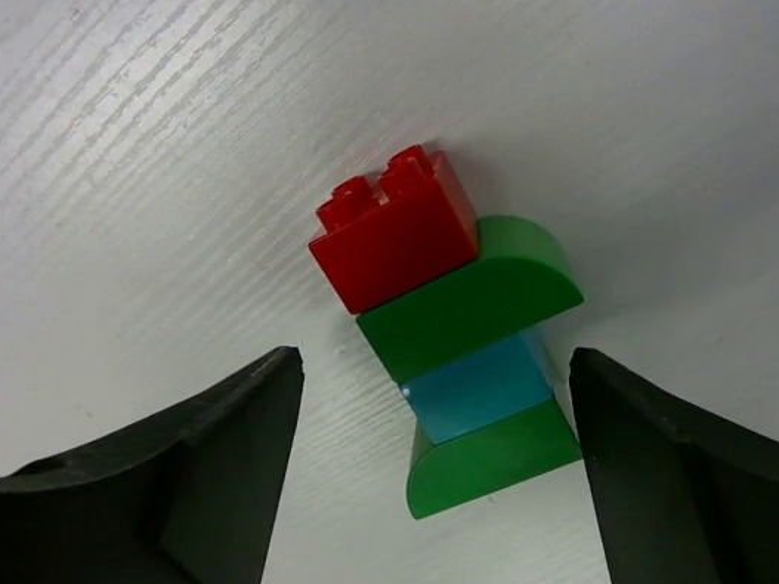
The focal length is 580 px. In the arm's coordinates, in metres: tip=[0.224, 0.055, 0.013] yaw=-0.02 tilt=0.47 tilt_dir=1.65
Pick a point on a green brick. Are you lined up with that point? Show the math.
Green brick: pixel (457, 470)
Going straight down, the gripper lands at: (434, 361)
Gap right in the image: about 0.006 m
Gap up in the image: about -0.020 m
Image right, in the arm's axes = (cos(yaw), sin(yaw)) = (cos(-0.02), sin(-0.02)) = (1.000, -0.020)
Image up, in the arm's axes = (-sin(yaw), cos(yaw)) = (0.020, 1.000)
Move = gap right * image right + gap up * image up = 0.006 * (1.000, -0.020) + (-0.020) * (0.020, 1.000) = (0.006, -0.020) m
Goal = tip + move = (0.224, 0.055) + (0.006, -0.020) = (0.230, 0.035) m
Length of the move = sqrt(0.006^2 + (-0.020)^2) = 0.021 m
Lined up (within 0.02 m)? 0.021 >= 0.02, so no
